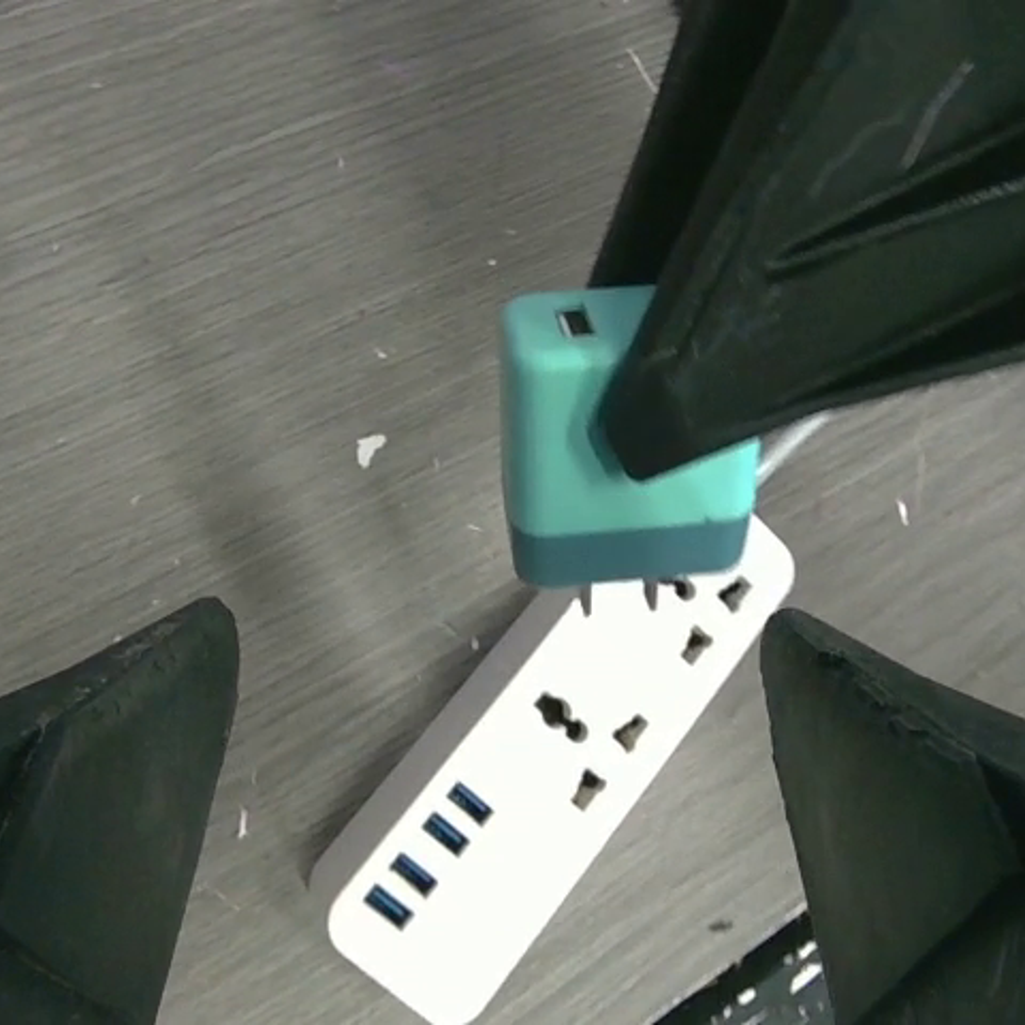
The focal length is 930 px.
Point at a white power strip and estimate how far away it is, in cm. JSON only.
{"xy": [453, 865], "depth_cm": 22.9}
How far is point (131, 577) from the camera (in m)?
0.238
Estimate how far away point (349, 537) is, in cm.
25.6
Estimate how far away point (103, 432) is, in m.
0.238
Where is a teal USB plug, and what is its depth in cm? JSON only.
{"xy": [603, 528], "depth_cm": 14.8}
